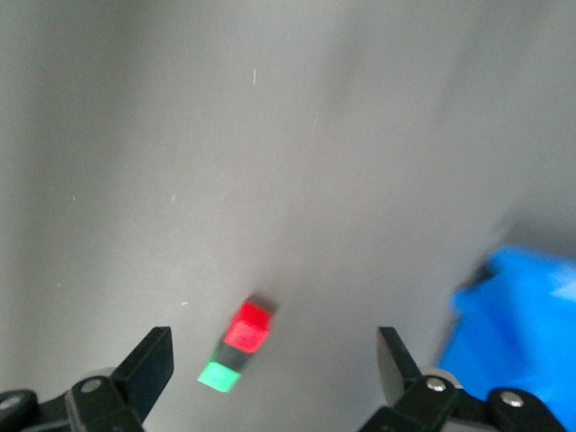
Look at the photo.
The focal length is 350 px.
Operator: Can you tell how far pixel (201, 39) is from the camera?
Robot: 31.4 centimeters.
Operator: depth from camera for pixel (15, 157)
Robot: 35.4 centimeters.
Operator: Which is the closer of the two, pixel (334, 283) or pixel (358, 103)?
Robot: Pixel (358, 103).
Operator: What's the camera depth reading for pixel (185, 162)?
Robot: 35.2 centimeters.
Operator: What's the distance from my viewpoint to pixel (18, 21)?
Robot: 31.3 centimeters.
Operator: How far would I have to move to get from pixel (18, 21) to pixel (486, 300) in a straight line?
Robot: 51.2 centimeters.
